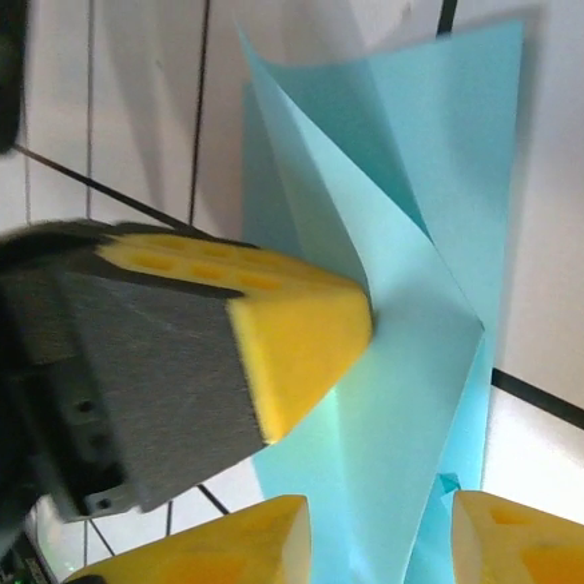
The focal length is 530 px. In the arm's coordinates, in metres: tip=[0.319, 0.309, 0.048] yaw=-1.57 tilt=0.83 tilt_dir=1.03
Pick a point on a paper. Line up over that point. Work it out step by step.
Paper: pixel (381, 154)
Going straight down, the gripper lands at: (484, 469)
Offset right in the picture ≈ -0.027 m
Offset up in the picture ≈ 0.074 m
Picture right, in the arm's axes = (cos(yaw), sin(yaw)) = (cos(-1.57), sin(-1.57)) = (0.001, -1.000)
Picture up, in the arm's axes = (-sin(yaw), cos(yaw)) = (1.000, 0.001)
Move = offset right × picture right + offset up × picture up = -0.027 × (0.001, -1.000) + 0.074 × (1.000, 0.001) = (0.074, 0.027) m
Goal = tip + move = (0.319, 0.309) + (0.074, 0.027) = (0.393, 0.336) m
Length of the move = √(0.074² + 0.027²) = 0.079 m
Lined up before moving (within 0.02 m)? 0.079 ≥ 0.02, so no
